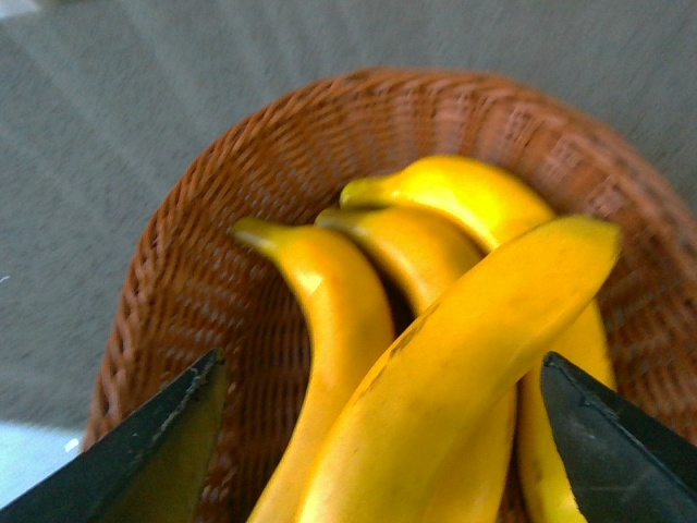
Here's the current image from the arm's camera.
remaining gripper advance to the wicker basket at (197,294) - 4.3 in
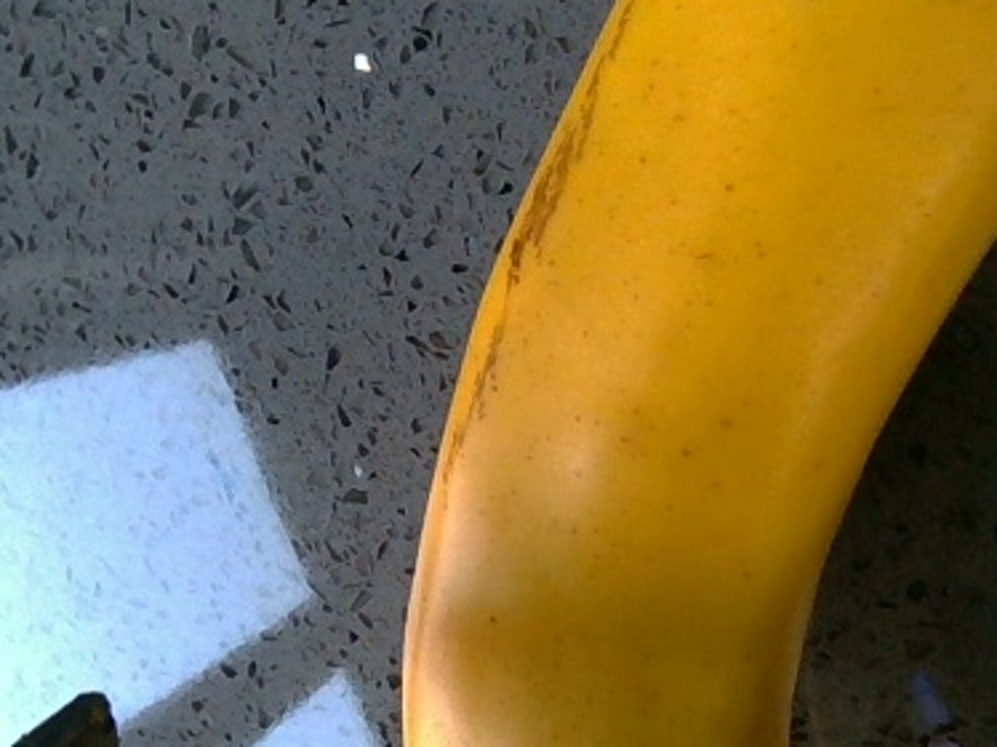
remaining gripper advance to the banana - 0.2 in
